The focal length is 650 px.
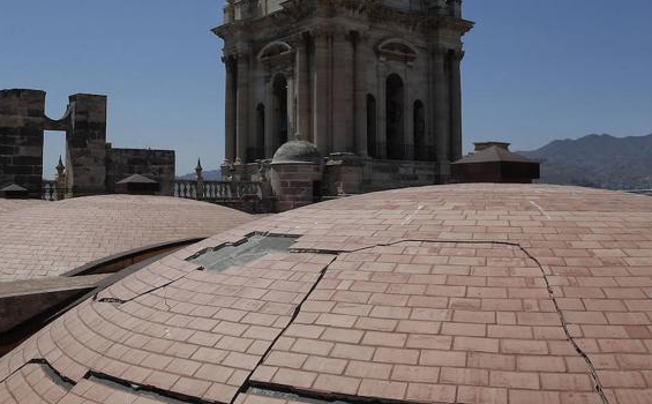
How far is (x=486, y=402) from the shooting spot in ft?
13.3

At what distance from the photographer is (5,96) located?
21.4 metres

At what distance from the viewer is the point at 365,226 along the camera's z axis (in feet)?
21.4

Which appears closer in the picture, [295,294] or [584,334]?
[584,334]

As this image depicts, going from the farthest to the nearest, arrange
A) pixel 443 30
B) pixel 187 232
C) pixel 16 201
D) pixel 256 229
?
1. pixel 443 30
2. pixel 16 201
3. pixel 187 232
4. pixel 256 229

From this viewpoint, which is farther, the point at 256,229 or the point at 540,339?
the point at 256,229

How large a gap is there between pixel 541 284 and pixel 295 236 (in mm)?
2637

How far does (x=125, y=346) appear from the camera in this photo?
560 cm

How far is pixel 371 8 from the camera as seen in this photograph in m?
30.7

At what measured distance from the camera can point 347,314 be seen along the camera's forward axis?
16.5 feet

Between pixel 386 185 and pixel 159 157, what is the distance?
11.2 metres

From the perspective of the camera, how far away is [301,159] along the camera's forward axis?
83.8ft

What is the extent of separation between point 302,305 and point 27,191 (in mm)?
18879

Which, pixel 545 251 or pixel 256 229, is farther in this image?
pixel 256 229

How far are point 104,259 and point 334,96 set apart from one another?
1957cm

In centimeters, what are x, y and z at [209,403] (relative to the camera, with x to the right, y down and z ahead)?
(-82, 141, 454)

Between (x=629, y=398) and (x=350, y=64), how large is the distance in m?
27.6

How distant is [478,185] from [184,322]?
422 cm

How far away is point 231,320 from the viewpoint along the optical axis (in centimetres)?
533

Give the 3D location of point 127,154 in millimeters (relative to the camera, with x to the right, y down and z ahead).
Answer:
(-7046, -1701, 23064)

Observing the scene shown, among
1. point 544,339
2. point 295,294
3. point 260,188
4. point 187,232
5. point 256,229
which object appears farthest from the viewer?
point 260,188

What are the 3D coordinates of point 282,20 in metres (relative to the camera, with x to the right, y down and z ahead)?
(-2.18, -9.06, 32.27)

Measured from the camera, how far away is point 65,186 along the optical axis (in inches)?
938
